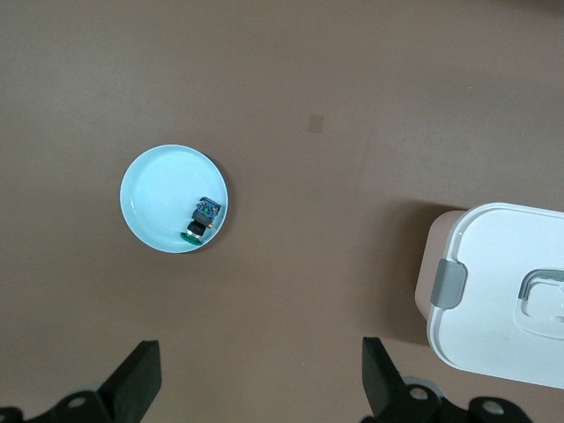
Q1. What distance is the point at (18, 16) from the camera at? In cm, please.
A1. 56.7

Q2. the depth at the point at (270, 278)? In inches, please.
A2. 24.1

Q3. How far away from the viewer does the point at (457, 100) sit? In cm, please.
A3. 57.2

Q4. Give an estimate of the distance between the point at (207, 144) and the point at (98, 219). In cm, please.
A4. 23.8

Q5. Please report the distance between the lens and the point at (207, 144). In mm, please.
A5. 587

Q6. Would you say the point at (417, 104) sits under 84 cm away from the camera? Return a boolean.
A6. true

